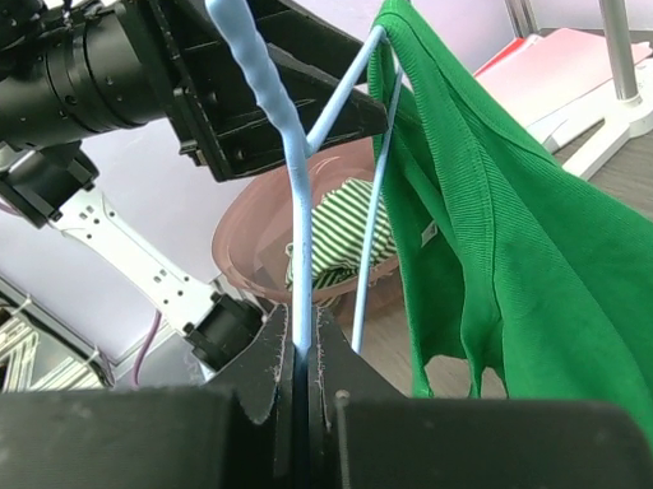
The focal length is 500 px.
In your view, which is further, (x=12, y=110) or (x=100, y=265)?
(x=100, y=265)

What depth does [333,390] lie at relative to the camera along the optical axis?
0.273ft

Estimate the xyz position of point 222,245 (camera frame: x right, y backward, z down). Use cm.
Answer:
(-16.3, -77.7, 0.1)

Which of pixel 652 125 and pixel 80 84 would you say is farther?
pixel 652 125

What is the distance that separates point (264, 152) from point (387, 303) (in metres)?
0.433

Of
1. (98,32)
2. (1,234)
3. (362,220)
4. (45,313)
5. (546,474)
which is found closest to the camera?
(546,474)

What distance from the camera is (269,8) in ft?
0.864

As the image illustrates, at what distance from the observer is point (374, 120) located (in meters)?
0.240

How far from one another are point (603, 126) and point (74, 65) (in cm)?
63.6

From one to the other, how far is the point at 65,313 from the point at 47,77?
693mm

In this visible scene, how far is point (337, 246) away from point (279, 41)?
35.3cm

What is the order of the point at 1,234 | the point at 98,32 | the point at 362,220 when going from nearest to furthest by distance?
the point at 98,32 < the point at 362,220 < the point at 1,234

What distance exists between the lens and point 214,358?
56.9 centimetres

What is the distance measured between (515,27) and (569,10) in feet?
0.367

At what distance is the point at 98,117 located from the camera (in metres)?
0.253

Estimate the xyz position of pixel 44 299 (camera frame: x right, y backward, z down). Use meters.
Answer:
(-0.468, -0.808, 0.092)

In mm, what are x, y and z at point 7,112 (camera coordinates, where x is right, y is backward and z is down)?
(-169, -258, -70)

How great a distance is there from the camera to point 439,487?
3.0 cm

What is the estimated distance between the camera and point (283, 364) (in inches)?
4.02

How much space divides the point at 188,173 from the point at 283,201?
172mm

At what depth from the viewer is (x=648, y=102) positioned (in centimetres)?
62.7

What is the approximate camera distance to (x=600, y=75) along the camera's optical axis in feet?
2.427

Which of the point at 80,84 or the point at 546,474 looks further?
the point at 80,84
